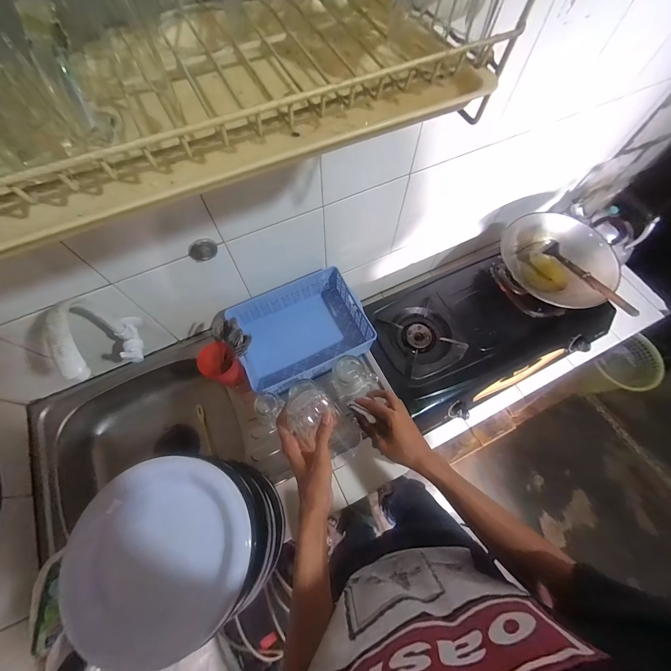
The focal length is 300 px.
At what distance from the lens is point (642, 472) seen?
139.7cm

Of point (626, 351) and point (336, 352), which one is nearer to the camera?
point (336, 352)

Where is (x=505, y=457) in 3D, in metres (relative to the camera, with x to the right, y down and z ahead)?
(0.785, 0.561, 1.401)

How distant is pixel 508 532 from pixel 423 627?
0.18 metres

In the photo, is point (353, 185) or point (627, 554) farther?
point (627, 554)

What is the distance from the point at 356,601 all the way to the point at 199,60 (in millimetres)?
571

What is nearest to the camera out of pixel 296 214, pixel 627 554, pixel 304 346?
pixel 296 214

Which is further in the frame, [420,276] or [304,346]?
[420,276]

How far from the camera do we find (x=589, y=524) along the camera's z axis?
4.376 ft

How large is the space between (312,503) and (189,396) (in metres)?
0.58

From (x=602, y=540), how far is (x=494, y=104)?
1.74 m

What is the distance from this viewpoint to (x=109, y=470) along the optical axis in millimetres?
722

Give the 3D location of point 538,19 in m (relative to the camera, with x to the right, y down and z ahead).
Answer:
(0.314, -0.490, 0.471)

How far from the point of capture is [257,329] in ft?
2.67

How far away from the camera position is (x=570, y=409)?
147.9 cm

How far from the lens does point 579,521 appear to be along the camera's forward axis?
1.34 m

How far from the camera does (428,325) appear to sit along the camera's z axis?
0.86m

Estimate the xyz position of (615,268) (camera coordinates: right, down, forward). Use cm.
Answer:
(73.6, -17.5, 79.6)

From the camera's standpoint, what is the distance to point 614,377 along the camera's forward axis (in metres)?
1.36

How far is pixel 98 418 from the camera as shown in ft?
2.46

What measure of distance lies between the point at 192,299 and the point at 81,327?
0.22 metres

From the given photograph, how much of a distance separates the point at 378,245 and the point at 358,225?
76 millimetres

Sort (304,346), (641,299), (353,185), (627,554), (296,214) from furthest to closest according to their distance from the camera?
(627,554) → (641,299) → (304,346) → (353,185) → (296,214)
